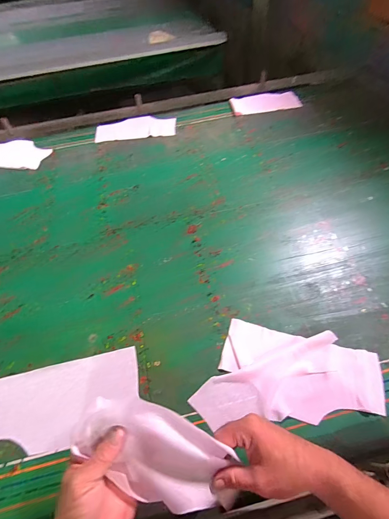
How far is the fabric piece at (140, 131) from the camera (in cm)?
110.2
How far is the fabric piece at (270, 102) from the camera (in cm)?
115.1
